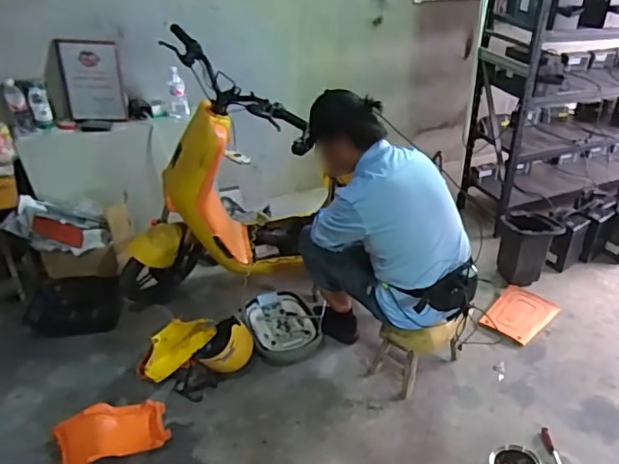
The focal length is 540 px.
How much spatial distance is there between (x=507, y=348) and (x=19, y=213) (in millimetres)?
2054

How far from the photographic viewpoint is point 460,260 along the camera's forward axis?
1.745 m

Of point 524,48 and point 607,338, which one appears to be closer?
point 607,338

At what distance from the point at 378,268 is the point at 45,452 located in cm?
125.1

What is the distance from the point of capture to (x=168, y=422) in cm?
193.1

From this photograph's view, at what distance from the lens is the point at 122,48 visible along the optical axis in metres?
2.600

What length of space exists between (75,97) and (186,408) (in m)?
1.416

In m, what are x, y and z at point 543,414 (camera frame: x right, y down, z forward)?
(0.869, 0.675, 1.807)

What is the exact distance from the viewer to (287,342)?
7.076 feet

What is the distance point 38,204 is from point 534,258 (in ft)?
6.992

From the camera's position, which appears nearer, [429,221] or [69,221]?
[429,221]

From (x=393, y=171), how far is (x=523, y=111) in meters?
1.182

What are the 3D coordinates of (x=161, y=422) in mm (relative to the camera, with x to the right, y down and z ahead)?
(-491, 668, 1922)

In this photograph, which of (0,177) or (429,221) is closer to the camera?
(429,221)

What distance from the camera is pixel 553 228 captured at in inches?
90.32

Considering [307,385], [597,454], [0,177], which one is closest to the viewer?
[597,454]

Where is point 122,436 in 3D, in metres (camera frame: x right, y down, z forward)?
(-0.594, 0.682, 1.848)

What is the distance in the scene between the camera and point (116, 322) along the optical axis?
242.3 cm

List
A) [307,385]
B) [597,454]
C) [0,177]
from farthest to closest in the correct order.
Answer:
[0,177] → [307,385] → [597,454]

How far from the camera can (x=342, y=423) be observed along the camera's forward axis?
1.864 m

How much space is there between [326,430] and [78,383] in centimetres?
92.5

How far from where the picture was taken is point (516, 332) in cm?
219.6

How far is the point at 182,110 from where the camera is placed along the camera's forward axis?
106.93 inches
